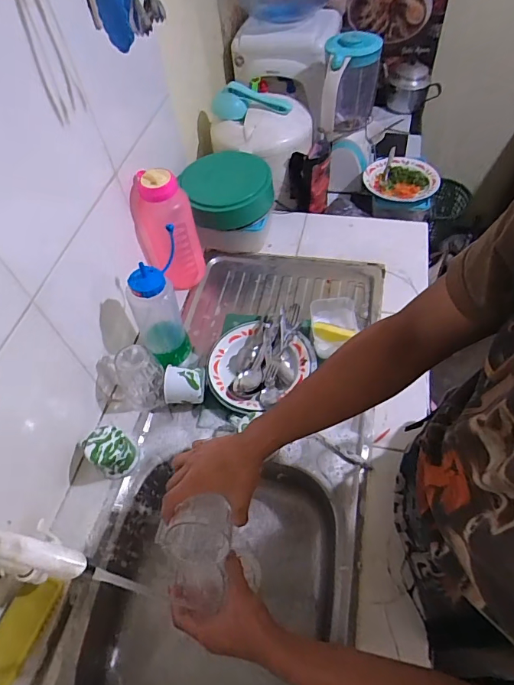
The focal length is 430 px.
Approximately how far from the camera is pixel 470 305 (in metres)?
0.375

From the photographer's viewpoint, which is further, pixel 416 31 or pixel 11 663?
pixel 416 31

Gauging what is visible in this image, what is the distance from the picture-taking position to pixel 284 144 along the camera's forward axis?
3.463 ft

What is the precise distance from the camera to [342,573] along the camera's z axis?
654mm

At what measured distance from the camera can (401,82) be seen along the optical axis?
4.860 feet

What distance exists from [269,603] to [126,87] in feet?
4.142

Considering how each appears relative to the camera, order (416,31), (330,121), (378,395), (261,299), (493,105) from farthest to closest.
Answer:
(493,105)
(416,31)
(330,121)
(261,299)
(378,395)

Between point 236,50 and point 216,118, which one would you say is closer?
point 216,118

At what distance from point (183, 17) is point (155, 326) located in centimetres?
84.9

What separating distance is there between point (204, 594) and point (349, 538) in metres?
0.241

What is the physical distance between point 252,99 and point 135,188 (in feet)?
1.448

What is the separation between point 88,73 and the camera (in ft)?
3.427

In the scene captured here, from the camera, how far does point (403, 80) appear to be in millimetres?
1476

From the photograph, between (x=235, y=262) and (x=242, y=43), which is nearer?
(x=235, y=262)

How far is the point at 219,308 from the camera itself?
0.988 meters

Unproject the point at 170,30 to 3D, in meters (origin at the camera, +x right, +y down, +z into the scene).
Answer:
(-0.222, -0.805, 1.101)

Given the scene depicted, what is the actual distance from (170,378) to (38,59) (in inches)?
20.39

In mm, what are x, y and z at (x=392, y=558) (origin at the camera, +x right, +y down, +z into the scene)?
(205, 326, 645)

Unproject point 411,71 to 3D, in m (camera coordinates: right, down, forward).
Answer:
(0.527, -0.923, 1.455)

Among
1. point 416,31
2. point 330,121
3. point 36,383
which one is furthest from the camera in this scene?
point 416,31

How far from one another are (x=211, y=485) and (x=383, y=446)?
1.132ft

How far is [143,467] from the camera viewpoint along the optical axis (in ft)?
2.485

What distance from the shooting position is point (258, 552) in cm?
77.3
